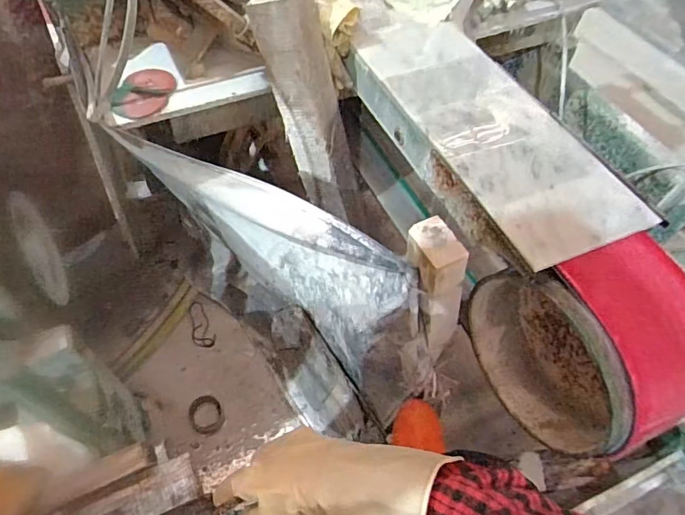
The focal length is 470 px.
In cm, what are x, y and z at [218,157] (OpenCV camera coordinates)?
(-40.3, -32.3, 150.9)

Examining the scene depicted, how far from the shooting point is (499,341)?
815mm

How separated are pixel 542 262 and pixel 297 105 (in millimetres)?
479

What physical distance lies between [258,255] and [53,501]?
21.22 inches

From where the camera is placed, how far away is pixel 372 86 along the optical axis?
2.646 feet

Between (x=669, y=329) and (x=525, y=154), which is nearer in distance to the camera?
(x=669, y=329)

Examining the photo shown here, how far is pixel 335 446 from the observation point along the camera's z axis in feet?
1.363

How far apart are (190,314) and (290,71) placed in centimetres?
81.1

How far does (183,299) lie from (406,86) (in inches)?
35.31

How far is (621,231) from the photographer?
0.622 m

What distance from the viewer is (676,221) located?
1.047 metres

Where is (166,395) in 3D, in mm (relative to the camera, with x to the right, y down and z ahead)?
(-459, 358, 1199)

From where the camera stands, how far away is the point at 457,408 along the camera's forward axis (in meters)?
1.296

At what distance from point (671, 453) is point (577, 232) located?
1.471 ft

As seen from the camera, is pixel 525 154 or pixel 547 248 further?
pixel 525 154

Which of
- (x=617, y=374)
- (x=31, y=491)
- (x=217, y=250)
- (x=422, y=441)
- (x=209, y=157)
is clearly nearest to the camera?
(x=617, y=374)

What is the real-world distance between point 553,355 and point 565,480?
0.235 m

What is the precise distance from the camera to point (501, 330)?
816 mm

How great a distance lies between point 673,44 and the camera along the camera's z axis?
2.268 meters

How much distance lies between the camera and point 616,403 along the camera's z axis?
0.564m

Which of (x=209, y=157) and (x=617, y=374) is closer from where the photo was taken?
(x=617, y=374)

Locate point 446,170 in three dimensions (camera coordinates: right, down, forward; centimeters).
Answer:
(14.4, -12.2, 68.0)

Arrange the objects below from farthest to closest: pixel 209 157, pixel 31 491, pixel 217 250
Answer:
pixel 209 157 > pixel 217 250 > pixel 31 491
